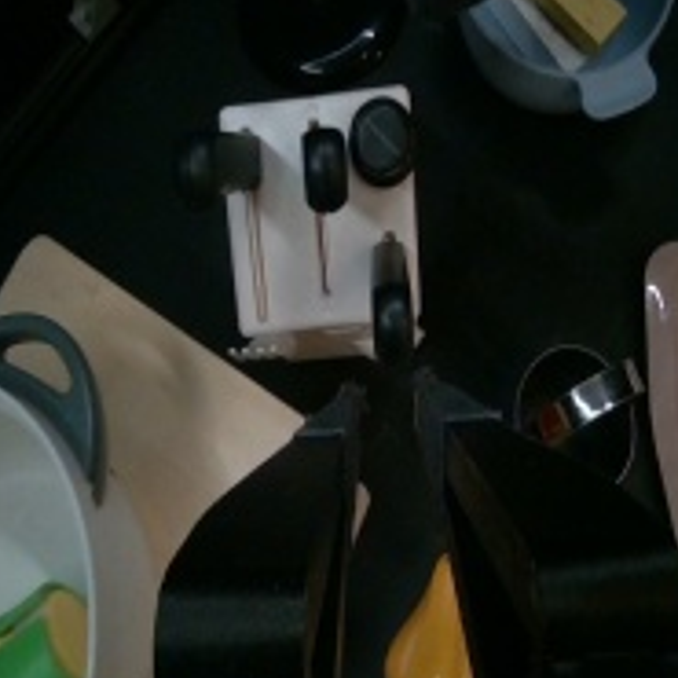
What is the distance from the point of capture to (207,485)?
0.22 meters

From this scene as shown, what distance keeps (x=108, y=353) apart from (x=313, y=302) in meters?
0.08

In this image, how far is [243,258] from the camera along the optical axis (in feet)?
0.78

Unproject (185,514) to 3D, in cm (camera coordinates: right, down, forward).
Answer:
(-5.6, 4.8, 21.5)

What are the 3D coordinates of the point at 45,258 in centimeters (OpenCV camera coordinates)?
(-11.5, -2.4, 23.0)

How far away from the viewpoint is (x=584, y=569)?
2.82 inches

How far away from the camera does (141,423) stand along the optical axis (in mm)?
218

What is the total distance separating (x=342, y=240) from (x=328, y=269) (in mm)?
11

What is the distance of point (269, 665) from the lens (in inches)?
2.81

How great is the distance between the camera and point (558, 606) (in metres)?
0.07

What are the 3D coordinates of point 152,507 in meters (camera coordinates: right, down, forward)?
(-0.068, 0.046, 0.215)

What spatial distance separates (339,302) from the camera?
0.23 m

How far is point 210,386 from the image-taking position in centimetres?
22.6

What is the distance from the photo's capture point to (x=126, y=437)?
21.6cm
